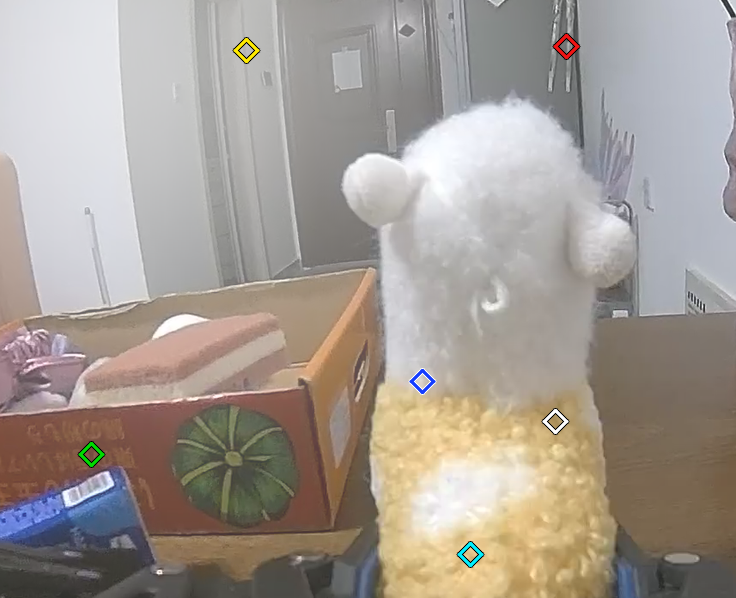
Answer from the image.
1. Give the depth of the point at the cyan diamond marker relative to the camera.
0.10 m, roughly.
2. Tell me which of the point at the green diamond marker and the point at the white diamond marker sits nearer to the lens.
The point at the white diamond marker is nearer the lens.
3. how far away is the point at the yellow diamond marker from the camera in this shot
It's roughly 4.10 m from the lens.
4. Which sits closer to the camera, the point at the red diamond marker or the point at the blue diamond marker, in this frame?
Going with the point at the blue diamond marker.
